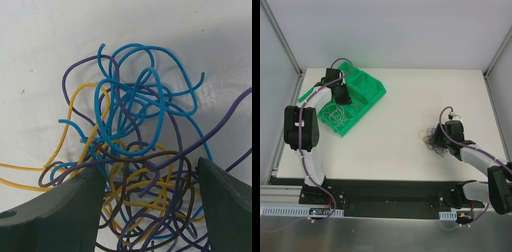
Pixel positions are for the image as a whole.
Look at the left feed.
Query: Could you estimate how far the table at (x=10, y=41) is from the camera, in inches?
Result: 7.4 in.
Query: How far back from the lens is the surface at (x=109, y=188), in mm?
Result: 159 mm.
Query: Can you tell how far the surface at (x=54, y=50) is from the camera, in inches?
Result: 6.9 in.
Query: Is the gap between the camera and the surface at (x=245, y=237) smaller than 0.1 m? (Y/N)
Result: Y.
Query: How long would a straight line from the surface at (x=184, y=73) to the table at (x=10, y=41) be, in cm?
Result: 12.5 cm.
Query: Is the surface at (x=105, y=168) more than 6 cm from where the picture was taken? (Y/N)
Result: Y.
